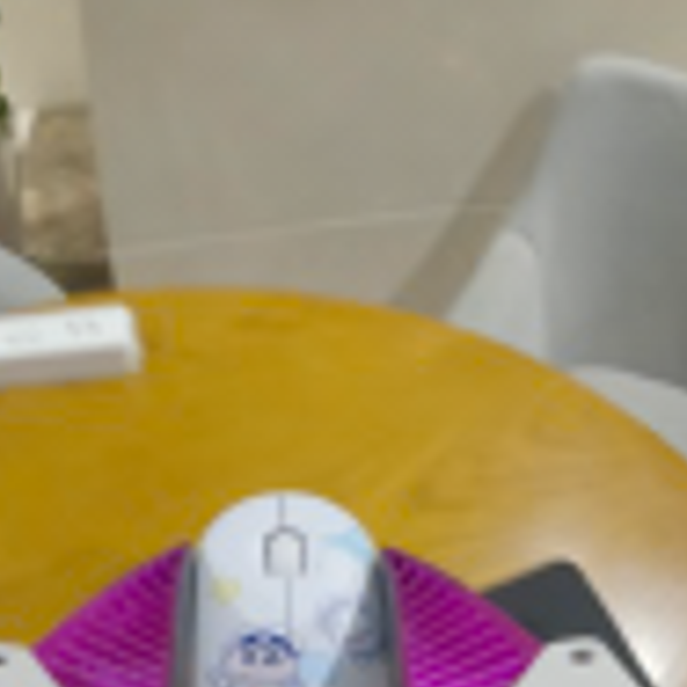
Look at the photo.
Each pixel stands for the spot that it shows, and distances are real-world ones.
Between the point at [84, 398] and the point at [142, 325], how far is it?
~9.0 cm
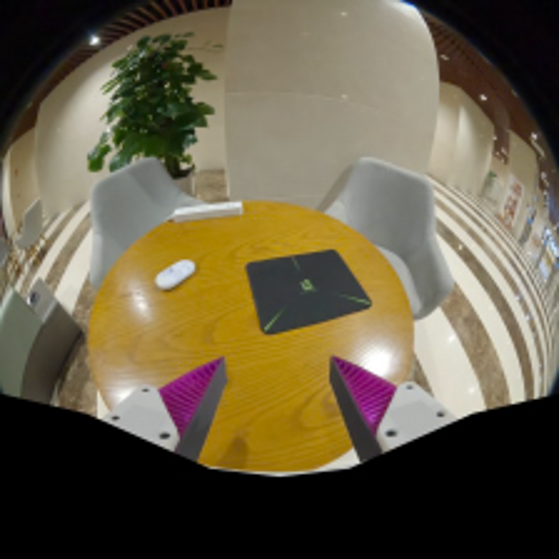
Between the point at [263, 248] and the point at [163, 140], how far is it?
~131.4 cm
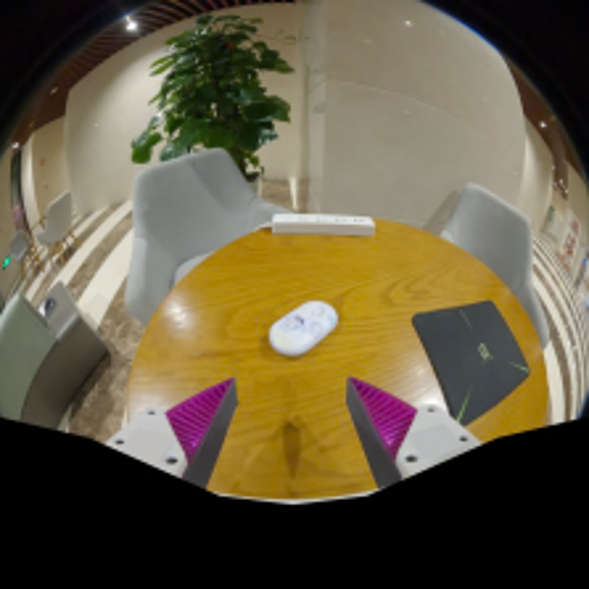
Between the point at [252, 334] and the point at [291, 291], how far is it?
~10.2 cm
